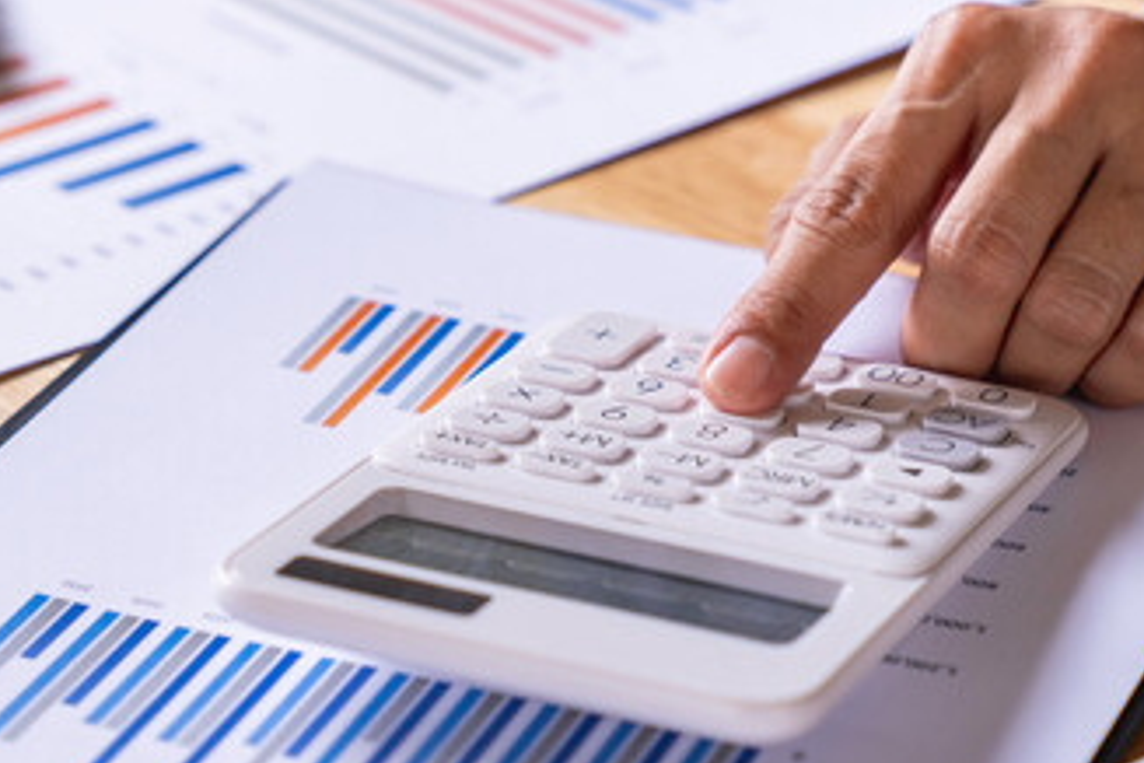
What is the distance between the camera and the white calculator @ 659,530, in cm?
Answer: Around 59.7 cm.
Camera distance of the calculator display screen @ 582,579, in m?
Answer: Around 0.585 m.
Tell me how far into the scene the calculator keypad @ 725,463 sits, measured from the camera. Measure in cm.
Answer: Around 62.0 cm.
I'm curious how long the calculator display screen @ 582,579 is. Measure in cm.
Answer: Around 9.0 cm.
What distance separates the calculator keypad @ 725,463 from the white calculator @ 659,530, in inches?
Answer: Around 1.2 in.
